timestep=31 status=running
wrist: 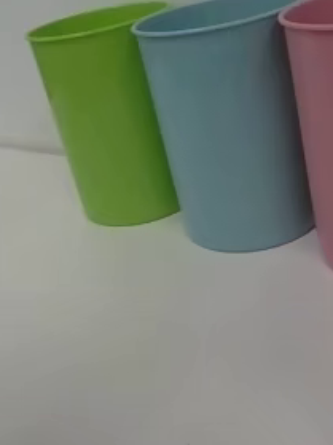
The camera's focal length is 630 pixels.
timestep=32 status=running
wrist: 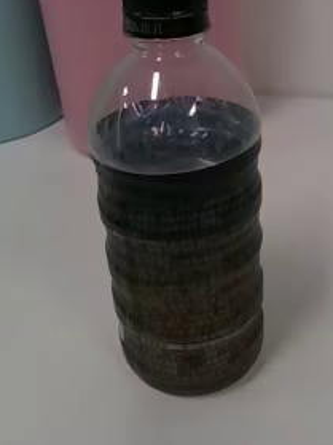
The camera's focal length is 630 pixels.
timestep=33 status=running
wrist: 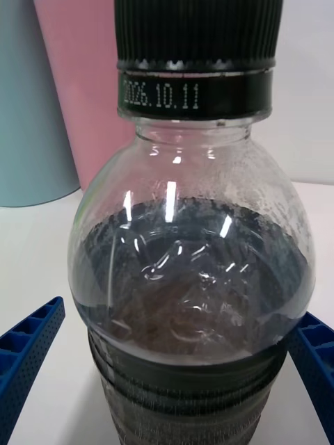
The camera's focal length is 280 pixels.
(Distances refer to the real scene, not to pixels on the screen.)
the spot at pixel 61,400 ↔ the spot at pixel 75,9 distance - 26.2 cm
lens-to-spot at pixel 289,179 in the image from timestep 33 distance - 35.6 cm
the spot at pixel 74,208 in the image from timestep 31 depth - 79.6 cm
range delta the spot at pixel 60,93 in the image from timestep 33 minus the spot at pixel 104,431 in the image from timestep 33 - 11.5 cm
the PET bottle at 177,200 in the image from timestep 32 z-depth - 23.0 cm
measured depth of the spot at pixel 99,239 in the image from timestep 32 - 39.9 cm
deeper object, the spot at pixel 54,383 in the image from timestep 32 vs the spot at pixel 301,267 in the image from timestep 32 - The spot at pixel 301,267 in the image from timestep 32
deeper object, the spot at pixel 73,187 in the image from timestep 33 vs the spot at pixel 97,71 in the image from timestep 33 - The spot at pixel 73,187 in the image from timestep 33
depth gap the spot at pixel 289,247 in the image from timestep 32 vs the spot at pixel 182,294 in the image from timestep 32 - 11.9 cm
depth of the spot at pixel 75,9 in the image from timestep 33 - 19.6 cm
